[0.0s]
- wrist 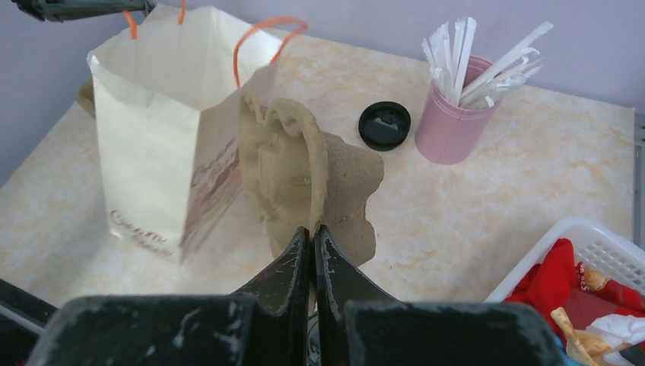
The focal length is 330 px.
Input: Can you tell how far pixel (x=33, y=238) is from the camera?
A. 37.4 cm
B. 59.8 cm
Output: B
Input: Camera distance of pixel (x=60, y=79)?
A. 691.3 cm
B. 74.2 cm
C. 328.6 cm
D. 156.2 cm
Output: B
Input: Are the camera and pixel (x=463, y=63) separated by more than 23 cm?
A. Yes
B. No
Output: A
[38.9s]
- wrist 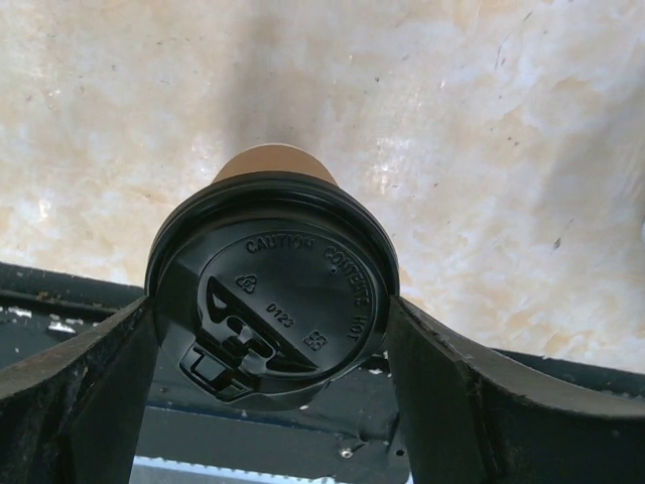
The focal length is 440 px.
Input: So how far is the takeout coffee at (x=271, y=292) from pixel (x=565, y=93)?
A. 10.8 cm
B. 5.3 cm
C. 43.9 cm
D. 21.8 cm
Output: D
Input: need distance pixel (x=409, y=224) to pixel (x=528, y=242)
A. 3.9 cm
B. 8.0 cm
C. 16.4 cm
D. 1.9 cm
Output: B
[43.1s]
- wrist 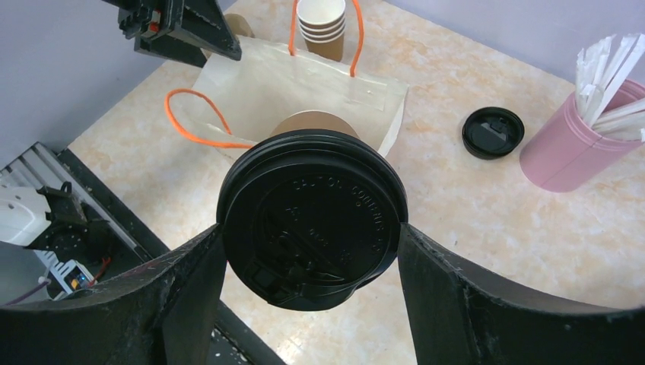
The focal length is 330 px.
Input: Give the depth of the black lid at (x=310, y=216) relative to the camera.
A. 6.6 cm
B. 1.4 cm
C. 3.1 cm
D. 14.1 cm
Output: D
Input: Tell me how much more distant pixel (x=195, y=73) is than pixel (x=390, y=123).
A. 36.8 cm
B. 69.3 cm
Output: A
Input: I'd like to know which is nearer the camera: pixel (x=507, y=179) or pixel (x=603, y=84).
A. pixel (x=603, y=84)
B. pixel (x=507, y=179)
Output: A
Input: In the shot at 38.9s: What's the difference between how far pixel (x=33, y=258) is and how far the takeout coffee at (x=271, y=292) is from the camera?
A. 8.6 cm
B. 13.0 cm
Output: B
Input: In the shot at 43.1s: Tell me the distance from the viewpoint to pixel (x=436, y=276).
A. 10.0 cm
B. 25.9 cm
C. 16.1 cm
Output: A
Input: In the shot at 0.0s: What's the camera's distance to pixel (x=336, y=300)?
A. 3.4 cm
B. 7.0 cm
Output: B
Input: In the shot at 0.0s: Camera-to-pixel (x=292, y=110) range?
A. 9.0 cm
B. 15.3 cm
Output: B
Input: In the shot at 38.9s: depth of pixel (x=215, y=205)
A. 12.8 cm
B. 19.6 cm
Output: A
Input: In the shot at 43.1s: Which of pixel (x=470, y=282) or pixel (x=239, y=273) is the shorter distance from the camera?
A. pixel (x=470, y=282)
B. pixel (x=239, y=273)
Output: A
